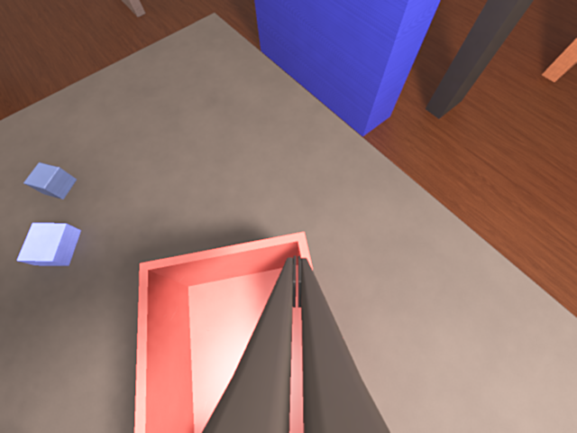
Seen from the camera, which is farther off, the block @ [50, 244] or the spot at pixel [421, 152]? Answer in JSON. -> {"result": "spot at pixel [421, 152]"}
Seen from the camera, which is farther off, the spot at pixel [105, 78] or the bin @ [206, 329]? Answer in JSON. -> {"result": "spot at pixel [105, 78]"}
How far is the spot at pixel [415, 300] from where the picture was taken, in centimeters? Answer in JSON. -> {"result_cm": 26.5}
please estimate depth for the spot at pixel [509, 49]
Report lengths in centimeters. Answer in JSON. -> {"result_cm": 151.6}
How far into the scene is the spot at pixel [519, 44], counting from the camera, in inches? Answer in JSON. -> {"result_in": 60.2}
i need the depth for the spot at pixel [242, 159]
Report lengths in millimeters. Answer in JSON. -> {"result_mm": 336}
